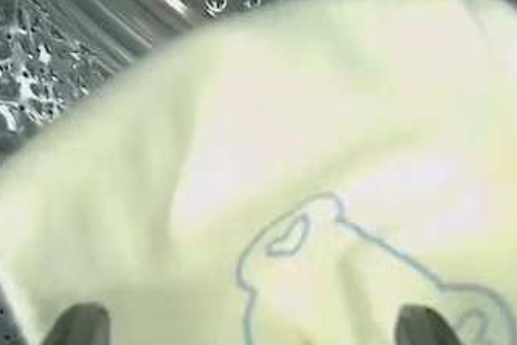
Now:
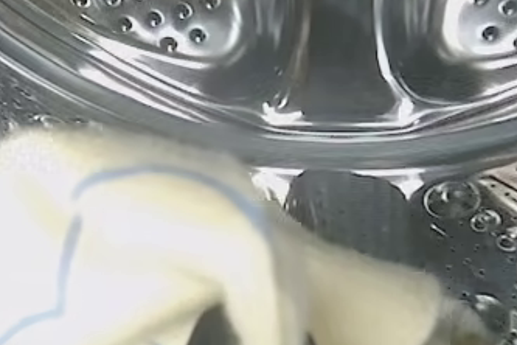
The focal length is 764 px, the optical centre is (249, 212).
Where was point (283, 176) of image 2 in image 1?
hidden
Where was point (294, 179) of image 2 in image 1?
hidden
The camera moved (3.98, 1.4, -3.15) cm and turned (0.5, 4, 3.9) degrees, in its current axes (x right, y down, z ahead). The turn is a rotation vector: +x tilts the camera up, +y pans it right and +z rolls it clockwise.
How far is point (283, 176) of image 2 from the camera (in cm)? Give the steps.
Same point in image 1: hidden, so can't triangulate
Depth by eye ~ 39.2 cm
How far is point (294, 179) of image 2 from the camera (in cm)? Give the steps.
Same point in image 1: hidden, so can't triangulate
Depth by eye ~ 39.0 cm
